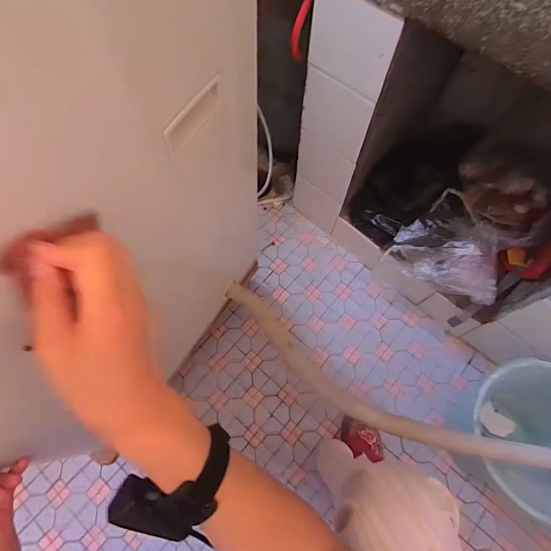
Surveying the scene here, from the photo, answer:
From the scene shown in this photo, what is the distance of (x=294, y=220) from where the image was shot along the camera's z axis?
40.08 inches

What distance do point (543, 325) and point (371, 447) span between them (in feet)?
1.391

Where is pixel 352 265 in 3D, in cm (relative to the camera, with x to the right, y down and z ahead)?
(21.4, -2.9, 96.6)

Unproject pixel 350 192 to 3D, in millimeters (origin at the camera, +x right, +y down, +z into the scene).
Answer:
(186, -204, 862)

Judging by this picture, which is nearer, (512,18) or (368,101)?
(512,18)

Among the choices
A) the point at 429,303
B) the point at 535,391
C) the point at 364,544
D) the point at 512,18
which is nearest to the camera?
the point at 364,544

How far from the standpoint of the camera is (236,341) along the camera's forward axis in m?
0.888

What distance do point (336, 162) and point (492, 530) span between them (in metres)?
0.847

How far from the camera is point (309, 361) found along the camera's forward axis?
0.880 metres

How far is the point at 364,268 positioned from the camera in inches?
37.67

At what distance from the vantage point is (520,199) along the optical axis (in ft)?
2.522

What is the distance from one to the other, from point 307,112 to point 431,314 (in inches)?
22.30

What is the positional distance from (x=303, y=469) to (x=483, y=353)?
0.512 metres

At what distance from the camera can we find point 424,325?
0.885m

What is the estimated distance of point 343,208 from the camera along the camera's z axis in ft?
2.906

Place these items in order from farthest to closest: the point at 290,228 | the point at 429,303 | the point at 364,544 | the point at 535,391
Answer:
the point at 290,228 > the point at 429,303 > the point at 535,391 > the point at 364,544

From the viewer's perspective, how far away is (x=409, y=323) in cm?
89.9

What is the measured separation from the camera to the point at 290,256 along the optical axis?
3.221ft

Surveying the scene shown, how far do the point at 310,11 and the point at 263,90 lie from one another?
0.938ft

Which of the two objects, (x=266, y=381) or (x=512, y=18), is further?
(x=266, y=381)

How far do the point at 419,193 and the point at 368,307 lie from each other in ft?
1.038

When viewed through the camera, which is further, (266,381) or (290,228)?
(290,228)

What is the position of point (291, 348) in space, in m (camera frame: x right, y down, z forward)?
(0.029, 0.134, 0.643)
